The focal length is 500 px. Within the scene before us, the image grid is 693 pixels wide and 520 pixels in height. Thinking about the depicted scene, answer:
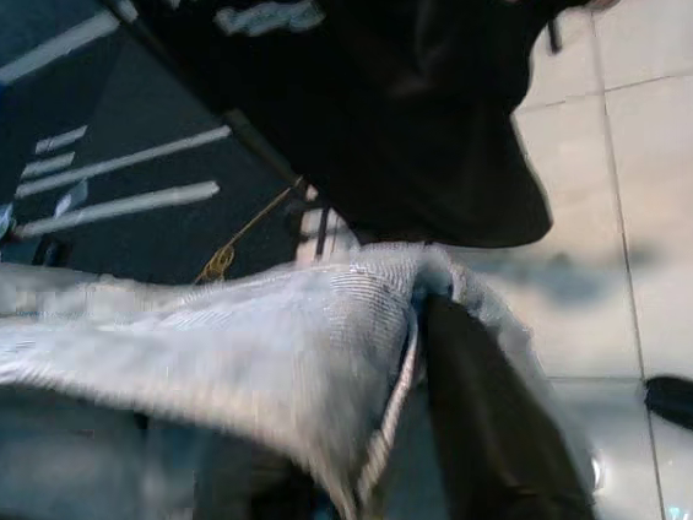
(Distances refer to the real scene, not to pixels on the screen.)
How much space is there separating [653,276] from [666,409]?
0.213 m

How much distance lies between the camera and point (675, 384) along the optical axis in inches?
29.76

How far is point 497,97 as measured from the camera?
19.06 inches

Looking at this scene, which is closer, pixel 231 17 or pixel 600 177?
pixel 231 17

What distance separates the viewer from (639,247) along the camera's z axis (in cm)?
85.6

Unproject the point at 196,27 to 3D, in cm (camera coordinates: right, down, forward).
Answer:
(-18.2, -28.2, 59.1)

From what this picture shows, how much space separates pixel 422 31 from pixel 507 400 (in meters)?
0.423

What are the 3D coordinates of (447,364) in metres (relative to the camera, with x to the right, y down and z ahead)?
(0.016, 0.017, 0.082)

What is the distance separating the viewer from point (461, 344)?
0.083m

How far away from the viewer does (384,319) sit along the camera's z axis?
0.090 metres

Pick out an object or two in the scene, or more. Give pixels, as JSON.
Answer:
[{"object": "denim", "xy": [244, 352]}]

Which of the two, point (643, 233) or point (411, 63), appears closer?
point (411, 63)

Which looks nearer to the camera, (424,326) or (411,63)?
(424,326)

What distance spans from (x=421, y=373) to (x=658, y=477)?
2.705ft

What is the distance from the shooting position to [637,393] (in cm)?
78.2

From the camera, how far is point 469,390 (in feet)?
0.250

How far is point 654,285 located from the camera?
0.830m
